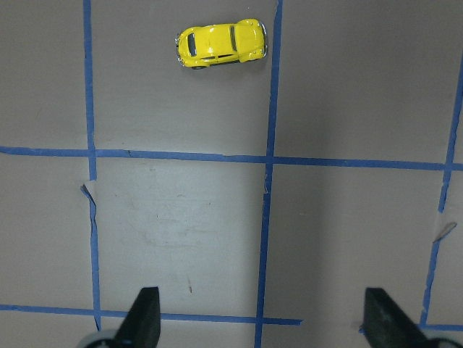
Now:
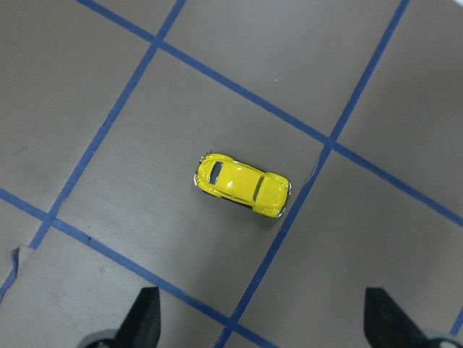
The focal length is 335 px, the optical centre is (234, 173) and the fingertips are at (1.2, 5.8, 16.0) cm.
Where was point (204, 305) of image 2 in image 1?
[241, 156]
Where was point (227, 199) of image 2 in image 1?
[215, 64]
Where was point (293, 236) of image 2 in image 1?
[285, 67]
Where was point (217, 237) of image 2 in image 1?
[223, 100]
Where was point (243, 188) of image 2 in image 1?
[220, 44]
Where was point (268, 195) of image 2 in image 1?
[246, 40]
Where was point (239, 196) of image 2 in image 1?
[221, 53]
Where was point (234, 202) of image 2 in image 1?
[222, 64]
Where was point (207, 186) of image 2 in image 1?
[192, 61]
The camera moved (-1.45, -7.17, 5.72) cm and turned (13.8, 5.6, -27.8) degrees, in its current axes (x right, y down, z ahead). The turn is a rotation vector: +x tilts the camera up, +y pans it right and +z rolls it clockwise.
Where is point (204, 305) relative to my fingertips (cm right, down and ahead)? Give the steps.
Match in image 1: (241, 156)
Lens distortion: small
With the camera's turn undone = (241, 156) rotated by (-13.8, -5.6, 27.8) degrees = (197, 232)
Parallax in y = 232 - 305 = -73 px
Pixels from centre = 232 - 173 = 59 px
Depth = (focal length · move down - pixels from centre · move ahead) / parallax = (335 · (-7.17) - 59 · 5.72) / (-73) = (-2401.95 - 337.48) / (-73) = -2739.43 / (-73) = 37.5 cm
Right of the camera = (x - centre x) · depth / focal length = (204 - 234) · 37.5 / 335 = -3.4 cm
Down from the camera = (y - centre y) · depth / focal length = (305 - 173) · 37.5 / 335 = 14.8 cm
Offset = (right, down, depth) - fingertips = (-3.4, 14.8, 37.5) - (1.2, 5.8, 16.0) = (-4.6, 9.0, 21.5) cm
If I closed now, would that point be between the fingertips? no
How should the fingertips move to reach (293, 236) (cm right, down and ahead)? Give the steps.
Match in image 1: (285, 67)
Lens distortion: small
With the camera's turn undone = (285, 67) rotated by (-13.8, -5.6, 27.8) degrees = (274, 175)
Parallax in y = 175 - 236 = -61 px
Pixels from centre = 175 - 173 = 2 px
Depth = (focal length · move down - pixels from centre · move ahead) / parallax = (335 · (-7.17) - 2 · 5.72) / (-61) = (-2401.95 - 11.44) / (-61) = -2413.39 / (-61) = 39.6 cm
Right of the camera = (x - centre x) · depth / focal length = (293 - 234) · 39.6 / 335 = 7.0 cm
Down from the camera = (y - centre y) · depth / focal length = (236 - 173) · 39.6 / 335 = 7.4 cm
Offset = (right, down, depth) - fingertips = (7.0, 7.4, 39.6) - (1.2, 5.8, 16.0) = (5.8, 1.6, 23.6) cm
If I closed now, would that point be between the fingertips? no
